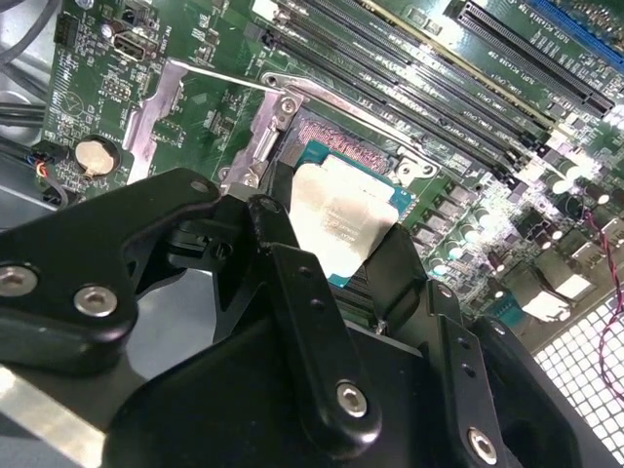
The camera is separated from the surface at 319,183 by 13.7 centimetres.
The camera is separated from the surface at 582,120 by 19.3 centimetres.
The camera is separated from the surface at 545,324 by 23.8 centimetres.
